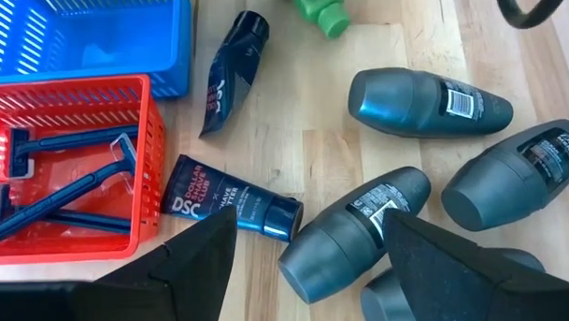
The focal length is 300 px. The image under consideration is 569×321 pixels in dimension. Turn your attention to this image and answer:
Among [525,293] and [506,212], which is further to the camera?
[506,212]

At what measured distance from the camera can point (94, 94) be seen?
0.201 meters

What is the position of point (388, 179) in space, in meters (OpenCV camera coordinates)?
(0.069, 0.012, 0.201)

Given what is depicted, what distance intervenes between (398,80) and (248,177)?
0.404 ft

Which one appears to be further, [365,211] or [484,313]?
[365,211]

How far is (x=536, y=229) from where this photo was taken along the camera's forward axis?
0.207 m

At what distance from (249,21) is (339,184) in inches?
5.53

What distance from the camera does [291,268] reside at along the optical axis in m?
0.173

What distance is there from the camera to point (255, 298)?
20.3 centimetres

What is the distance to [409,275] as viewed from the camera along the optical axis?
0.289 ft

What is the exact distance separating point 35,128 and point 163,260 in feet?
0.801

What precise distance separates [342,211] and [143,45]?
21.4 centimetres

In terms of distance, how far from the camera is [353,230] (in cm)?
17.5

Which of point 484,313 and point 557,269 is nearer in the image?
point 484,313

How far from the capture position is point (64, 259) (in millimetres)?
160

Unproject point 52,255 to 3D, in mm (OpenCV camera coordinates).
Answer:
(-126, 52, 160)

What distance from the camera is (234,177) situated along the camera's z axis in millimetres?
214

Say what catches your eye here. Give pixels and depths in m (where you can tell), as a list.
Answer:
- dark blue tube (227, 72): 0.214 m
- grey bottles (428, 102): 0.195 m
- red basket (65, 178)
